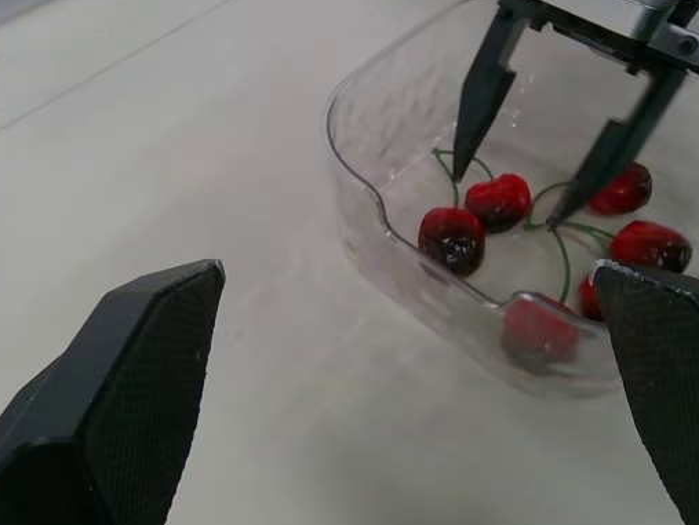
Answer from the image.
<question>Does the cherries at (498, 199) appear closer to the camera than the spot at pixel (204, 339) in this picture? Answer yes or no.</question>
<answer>No.</answer>
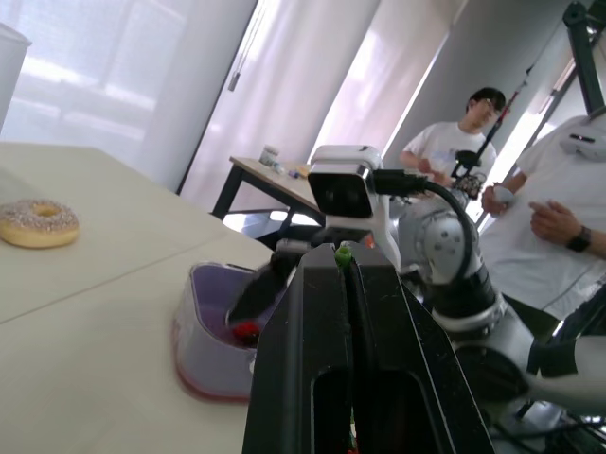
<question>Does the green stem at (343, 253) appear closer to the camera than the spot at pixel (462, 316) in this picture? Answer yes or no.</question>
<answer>Yes.</answer>
